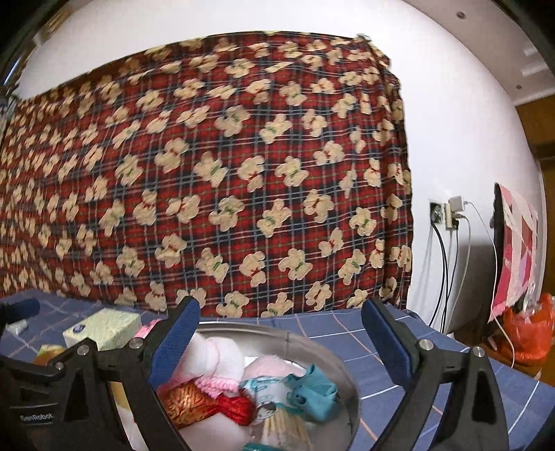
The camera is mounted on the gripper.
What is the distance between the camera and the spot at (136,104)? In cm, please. The spot at (136,104) has a depth from the camera of 38.1 cm.
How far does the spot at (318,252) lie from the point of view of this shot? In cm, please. From the viewpoint of this photo, the spot at (318,252) is 48.5 cm away.
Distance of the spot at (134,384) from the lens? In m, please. The range from the camera to the spot at (134,384) is 0.045 m.
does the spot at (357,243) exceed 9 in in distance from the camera Yes.
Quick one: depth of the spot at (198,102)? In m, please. The z-distance from the camera to the spot at (198,102) is 0.405 m.
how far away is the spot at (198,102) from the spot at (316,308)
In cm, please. Straight-line distance, the spot at (316,308) to the spot at (198,102): 57.9 cm.
